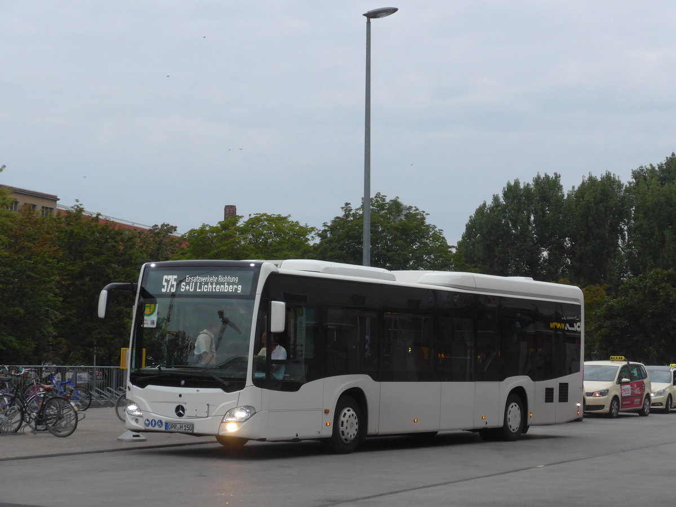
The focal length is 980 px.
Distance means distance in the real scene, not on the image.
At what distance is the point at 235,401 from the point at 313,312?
1.92 meters

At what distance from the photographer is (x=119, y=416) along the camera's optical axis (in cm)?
2120

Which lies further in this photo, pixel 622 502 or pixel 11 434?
pixel 11 434

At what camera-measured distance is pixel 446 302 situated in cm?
1719

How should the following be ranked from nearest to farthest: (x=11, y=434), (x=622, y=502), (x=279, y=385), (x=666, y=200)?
1. (x=622, y=502)
2. (x=279, y=385)
3. (x=11, y=434)
4. (x=666, y=200)

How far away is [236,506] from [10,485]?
2914 mm

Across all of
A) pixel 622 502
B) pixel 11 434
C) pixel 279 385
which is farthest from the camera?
pixel 11 434

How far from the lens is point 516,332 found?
18.8 meters

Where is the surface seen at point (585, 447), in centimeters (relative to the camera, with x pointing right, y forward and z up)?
(436, 1728, -341)

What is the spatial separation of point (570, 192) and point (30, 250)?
43.7 metres

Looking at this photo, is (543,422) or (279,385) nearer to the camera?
(279,385)

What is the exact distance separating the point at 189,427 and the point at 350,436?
2.69 meters

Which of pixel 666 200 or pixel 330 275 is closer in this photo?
pixel 330 275

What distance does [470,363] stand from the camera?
17.5 metres

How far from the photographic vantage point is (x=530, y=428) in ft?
75.7

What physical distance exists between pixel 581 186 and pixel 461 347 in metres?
59.4

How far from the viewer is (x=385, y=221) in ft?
152

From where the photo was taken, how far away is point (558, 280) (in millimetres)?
69938

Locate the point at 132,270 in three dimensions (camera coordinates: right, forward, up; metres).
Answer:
(-10.42, 49.69, -0.84)

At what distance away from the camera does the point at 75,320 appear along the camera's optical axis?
48.3 m

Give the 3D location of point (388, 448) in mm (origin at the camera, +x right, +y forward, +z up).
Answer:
(841, 16375, -3255)

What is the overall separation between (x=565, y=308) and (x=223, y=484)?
11.4 metres

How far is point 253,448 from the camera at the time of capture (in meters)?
15.8
